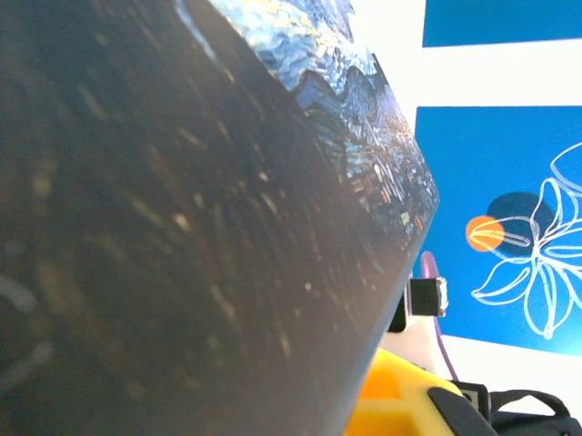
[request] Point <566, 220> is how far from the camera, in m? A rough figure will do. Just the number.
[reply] 0.59
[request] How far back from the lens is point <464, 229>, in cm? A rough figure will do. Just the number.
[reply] 64
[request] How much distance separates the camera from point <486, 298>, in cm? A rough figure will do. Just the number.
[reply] 62
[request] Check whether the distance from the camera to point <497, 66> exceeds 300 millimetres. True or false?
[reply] true
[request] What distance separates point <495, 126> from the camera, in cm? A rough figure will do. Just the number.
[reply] 63
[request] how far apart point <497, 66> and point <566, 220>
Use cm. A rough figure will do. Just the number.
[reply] 29
